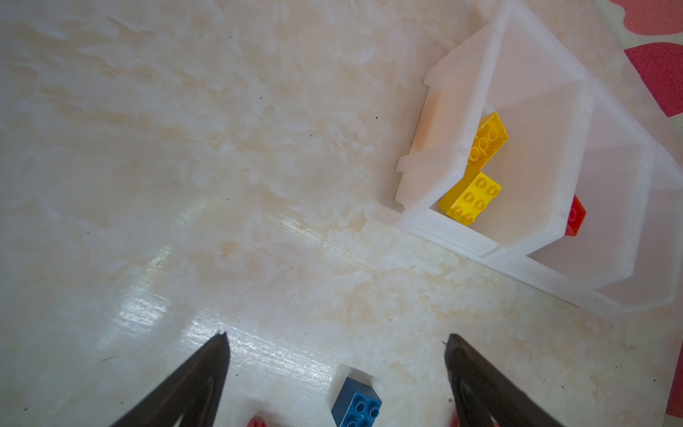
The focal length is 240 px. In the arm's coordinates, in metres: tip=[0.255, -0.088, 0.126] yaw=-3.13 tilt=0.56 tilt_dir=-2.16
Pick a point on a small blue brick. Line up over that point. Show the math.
Small blue brick: at (356, 405)
Spot straight below the gripper: (287, 271)
Gap right in the image ≈ 0.055 m
Gap up in the image ≈ -0.108 m
Image right, in the arm's axes = (cos(yaw), sin(yaw)) = (cos(-3.13), sin(-3.13)) = (-1.000, -0.012)
Image up, in the arm's axes = (-sin(yaw), cos(yaw)) = (0.012, -1.000)
Move = gap right · image right + gap up · image up = 0.055 · (-1.000, -0.012) + (-0.108) · (0.012, -1.000) = (-0.056, 0.107) m
Target = tip + move = (0.255, -0.088) + (-0.056, 0.107) = (0.199, 0.019) m
Distance to move = √((-0.056)² + 0.107²) = 0.121 m
Lined up before the move (within 0.02 m)? 0.121 ≥ 0.02, so no
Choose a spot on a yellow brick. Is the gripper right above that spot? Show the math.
Yellow brick: at (473, 193)
Spot straight below the gripper: (287, 271)
Gap right in the image ≈ 0.172 m
Gap up in the image ≈ 0.064 m
Image right, in the arm's axes = (cos(yaw), sin(yaw)) = (cos(-3.13), sin(-3.13)) = (-1.000, -0.012)
Image up, in the arm's axes = (-sin(yaw), cos(yaw)) = (0.012, -1.000)
Move = gap right · image right + gap up · image up = 0.172 · (-1.000, -0.012) + 0.064 · (0.012, -1.000) = (-0.171, -0.066) m
Target = tip + move = (0.255, -0.088) + (-0.171, -0.066) = (0.084, -0.154) m
Distance to move = √((-0.171)² + (-0.066)²) = 0.183 m
Lined up (within 0.02 m)? 0.183 ≥ 0.02, so no
